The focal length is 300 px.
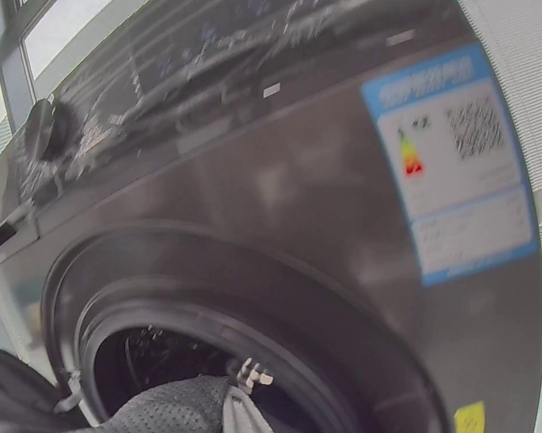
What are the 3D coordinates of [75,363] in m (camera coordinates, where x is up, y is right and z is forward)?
(-0.186, -0.235, 0.293)

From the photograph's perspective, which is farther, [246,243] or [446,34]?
[246,243]

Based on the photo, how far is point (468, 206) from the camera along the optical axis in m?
0.141

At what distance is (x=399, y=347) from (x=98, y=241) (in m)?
0.238

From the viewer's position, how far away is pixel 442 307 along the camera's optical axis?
0.155 metres

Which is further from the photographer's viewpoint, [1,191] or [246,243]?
[1,191]

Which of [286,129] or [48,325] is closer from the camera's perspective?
[286,129]

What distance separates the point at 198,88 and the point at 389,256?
14.0 cm

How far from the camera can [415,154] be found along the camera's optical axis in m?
0.143

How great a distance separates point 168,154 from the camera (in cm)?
17.9

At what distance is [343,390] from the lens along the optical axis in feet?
0.630

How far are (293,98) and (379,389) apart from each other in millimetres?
191

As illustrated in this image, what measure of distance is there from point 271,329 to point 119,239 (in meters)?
0.137

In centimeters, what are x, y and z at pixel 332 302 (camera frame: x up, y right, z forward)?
(-5.2, 3.8, 17.9)

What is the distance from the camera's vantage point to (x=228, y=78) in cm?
15.6

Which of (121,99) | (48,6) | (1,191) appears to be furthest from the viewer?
(48,6)

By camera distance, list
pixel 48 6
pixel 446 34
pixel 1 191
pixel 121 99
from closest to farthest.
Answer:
pixel 446 34 → pixel 121 99 → pixel 1 191 → pixel 48 6

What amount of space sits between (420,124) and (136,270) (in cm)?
21.8

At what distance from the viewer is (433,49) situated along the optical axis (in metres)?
0.130

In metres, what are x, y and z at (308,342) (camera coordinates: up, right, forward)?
(-0.084, 0.027, 0.193)

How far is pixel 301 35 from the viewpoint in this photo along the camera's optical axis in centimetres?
14.0

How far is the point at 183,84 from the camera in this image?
16.0 centimetres

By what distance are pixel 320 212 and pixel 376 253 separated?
0.038 metres
